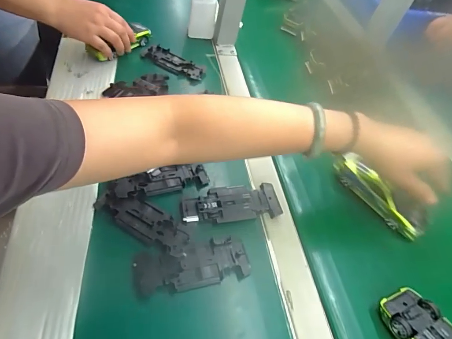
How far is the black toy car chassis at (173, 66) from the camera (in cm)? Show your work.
Endpoints: (146, 49), (203, 79)
Real size ≈ 12.2 cm
Size in pixels = √((203 - 146)² + (79 - 49)²) = 64 px
Focal length ≈ 330 px
Distance = focal length × real size / size in pixels = 330 × 12.2 / 64 = 62.9 cm
